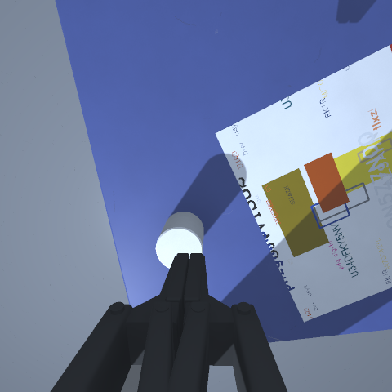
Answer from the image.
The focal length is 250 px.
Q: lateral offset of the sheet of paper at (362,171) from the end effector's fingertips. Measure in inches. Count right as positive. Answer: +5.7
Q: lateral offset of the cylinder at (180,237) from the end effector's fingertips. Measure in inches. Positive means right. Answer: -0.5
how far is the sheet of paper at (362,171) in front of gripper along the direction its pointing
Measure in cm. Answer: 11.1
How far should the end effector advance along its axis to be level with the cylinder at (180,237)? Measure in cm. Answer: 6.6
